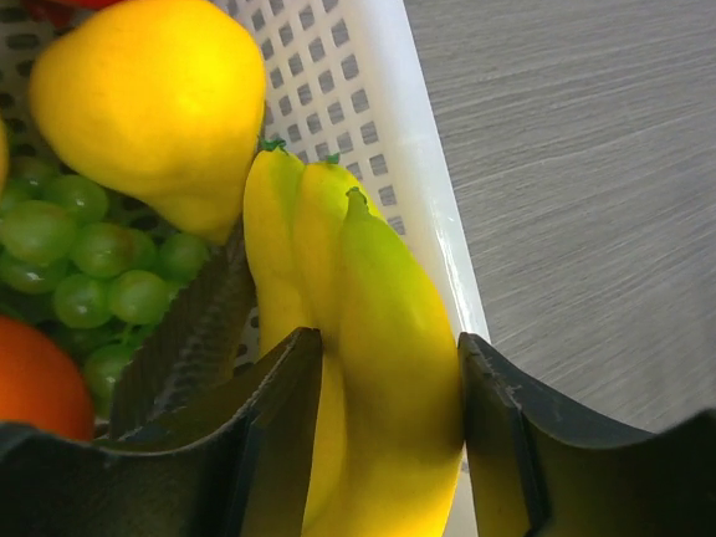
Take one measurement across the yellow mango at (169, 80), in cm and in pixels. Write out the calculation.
Physical size ≈ 6.6 cm
Opposite edges: (110, 188), (212, 4)
Size in the image = √((212 - 110)² + (188 - 4)²) = 210 px
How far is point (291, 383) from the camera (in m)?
0.105
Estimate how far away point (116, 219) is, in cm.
17.8
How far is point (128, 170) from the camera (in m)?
0.146
